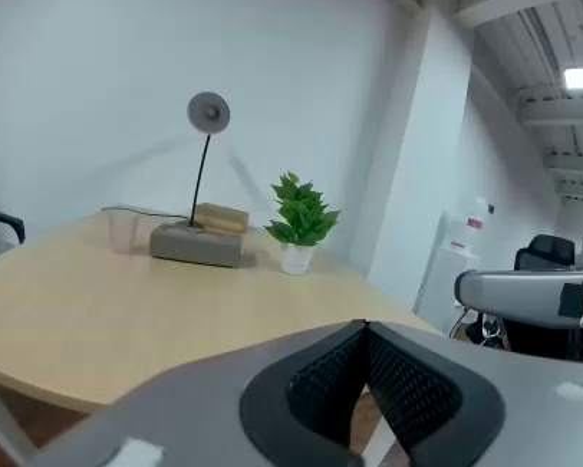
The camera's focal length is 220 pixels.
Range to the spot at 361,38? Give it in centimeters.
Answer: That's 100.9 cm.
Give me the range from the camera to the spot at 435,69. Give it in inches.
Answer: Roughly 37.8 in.
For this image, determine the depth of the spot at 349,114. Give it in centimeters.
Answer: Around 114.1 cm.
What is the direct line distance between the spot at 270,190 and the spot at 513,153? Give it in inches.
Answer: It's about 119.9 in.
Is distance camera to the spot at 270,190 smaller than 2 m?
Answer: yes
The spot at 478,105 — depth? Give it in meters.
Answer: It's roughly 1.397 m from the lens.
